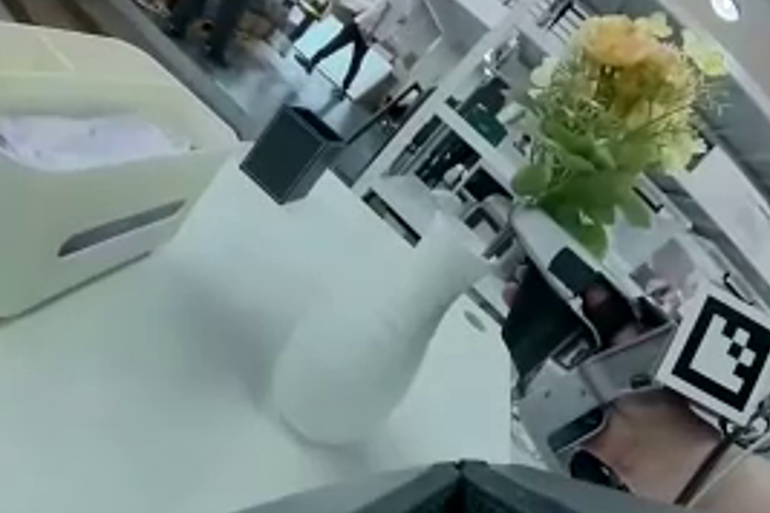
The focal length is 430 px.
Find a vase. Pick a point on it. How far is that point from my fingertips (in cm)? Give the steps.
Where the fingertips would meet: at (479, 456), depth ≈ 11.0 cm
Vase: at (361, 364), depth ≈ 29.5 cm
Forward = object depth − fingertip depth = 29.5 − 11.0 = 18.5 cm
Right of the fingertips ≈ -6.9 cm
Down from the fingertips ≈ 2.2 cm
Distance = √(forward² + right² + down²) = √(18.5² + (-6.9)² + 2.2²) = 19.9 cm
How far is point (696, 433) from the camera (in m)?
0.238
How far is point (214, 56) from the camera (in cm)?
241.1
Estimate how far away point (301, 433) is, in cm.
31.3
